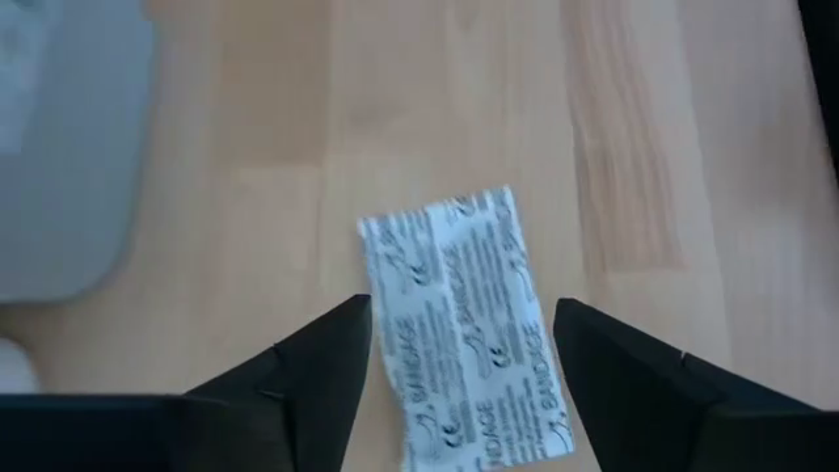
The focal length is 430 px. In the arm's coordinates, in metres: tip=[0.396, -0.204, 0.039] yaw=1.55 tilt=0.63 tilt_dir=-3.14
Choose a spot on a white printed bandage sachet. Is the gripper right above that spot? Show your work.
White printed bandage sachet: at (469, 366)
Going straight down, the gripper lands at: (454, 326)
Offset right in the picture ≈ 0.004 m
Offset up in the picture ≈ -0.014 m
Picture right, in the arm's axes = (cos(yaw), sin(yaw)) = (cos(1.55), sin(1.55)) = (0.021, 1.000)
Picture up, in the arm's axes = (-sin(yaw), cos(yaw)) = (-1.000, 0.021)
Move = offset right × picture right + offset up × picture up = 0.004 × (0.021, 1.000) + (-0.014) × (-1.000, 0.021) = (0.014, 0.004) m
New position = tip + move = (0.396, -0.204) + (0.014, 0.004) = (0.410, -0.200) m
Distance to move = √(0.014² + 0.004²) = 0.015 m
Lined up (within 0.02 m)? 0.015 < 0.02, so yes
